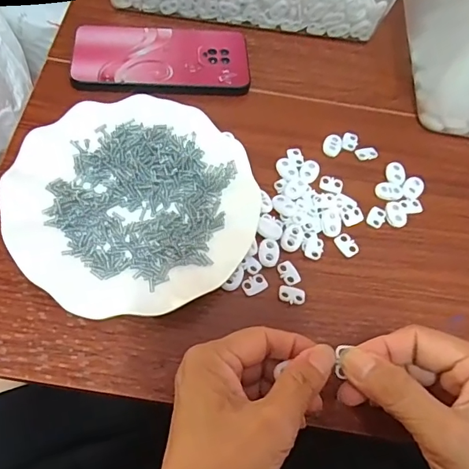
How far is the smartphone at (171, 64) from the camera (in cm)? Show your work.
Edge pixels: (72, 56), (248, 63)
Real size across the view ≈ 16.8 cm
Apparent size = √((248 − 72)² + (63 − 56)²) = 176 px
Focal length ≈ 450 px
Distance from the camera = focal length × real size / apparent size = 450 × 16.8 / 176 = 43.0 cm
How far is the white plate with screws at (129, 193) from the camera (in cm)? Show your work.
Edge pixels: (0, 206), (261, 206)
Real size across the view ≈ 20.0 cm
Apparent size = 261 − 0 = 261 px
Distance from the camera = focal length × real size / apparent size = 450 × 20.0 / 261 = 34.5 cm
